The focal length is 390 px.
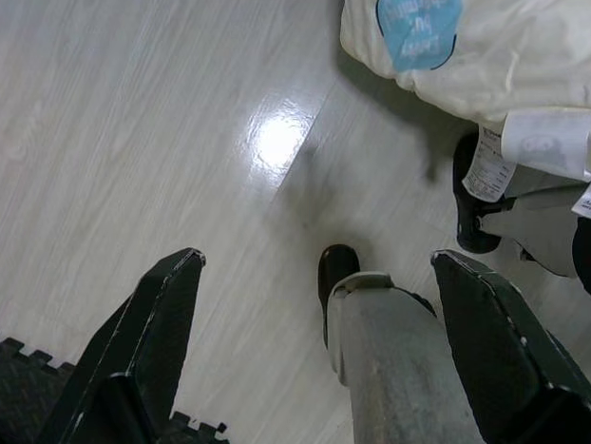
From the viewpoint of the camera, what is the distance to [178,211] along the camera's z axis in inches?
25.68

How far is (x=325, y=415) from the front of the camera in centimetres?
69.8

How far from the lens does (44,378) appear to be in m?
0.680

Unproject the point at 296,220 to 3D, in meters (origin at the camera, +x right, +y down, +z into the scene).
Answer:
(0.002, -0.004, 0.650)

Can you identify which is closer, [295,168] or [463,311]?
[463,311]

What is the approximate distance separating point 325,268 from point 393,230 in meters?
0.135

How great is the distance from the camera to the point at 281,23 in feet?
1.982

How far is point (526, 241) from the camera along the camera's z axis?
1.528 feet

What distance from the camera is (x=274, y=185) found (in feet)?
2.109

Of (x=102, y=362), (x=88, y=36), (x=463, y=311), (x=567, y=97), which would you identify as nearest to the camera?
(x=102, y=362)

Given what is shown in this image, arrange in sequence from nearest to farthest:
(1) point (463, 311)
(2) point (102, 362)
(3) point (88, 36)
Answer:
(2) point (102, 362)
(1) point (463, 311)
(3) point (88, 36)

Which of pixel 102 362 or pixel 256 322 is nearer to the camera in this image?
pixel 102 362

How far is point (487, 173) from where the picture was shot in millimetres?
535

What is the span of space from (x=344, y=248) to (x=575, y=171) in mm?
375

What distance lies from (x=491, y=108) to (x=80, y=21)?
62.2 centimetres

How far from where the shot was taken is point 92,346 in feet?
0.234

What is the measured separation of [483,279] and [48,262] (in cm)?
76.0

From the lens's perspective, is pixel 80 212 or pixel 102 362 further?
pixel 80 212

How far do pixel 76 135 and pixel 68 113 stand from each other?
1.46 inches

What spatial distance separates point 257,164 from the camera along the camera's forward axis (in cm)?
63.8

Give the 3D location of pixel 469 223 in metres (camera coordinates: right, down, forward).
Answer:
(0.281, 0.003, 0.619)

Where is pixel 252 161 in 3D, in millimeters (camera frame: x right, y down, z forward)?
(-72, -101, 637)

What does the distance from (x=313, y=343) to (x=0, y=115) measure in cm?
65.4
